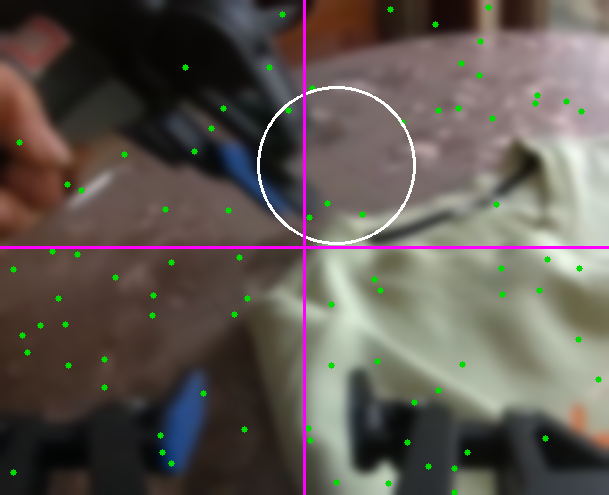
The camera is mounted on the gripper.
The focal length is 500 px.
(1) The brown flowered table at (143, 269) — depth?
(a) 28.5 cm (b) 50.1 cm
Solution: (a)
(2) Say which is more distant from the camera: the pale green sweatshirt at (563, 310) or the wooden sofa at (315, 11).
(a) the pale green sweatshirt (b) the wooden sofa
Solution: (b)
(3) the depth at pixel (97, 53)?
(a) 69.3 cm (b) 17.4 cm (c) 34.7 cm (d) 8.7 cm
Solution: (b)
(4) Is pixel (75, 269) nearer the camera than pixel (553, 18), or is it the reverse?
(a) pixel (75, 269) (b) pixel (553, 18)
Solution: (a)
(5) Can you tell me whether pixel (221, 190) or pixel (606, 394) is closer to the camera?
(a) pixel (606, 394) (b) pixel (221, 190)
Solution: (a)
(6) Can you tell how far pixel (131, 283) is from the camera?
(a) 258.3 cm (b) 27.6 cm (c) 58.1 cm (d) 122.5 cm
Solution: (b)
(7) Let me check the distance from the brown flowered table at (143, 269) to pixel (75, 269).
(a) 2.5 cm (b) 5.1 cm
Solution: (b)
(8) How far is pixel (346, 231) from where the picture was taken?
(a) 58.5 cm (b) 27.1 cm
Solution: (b)
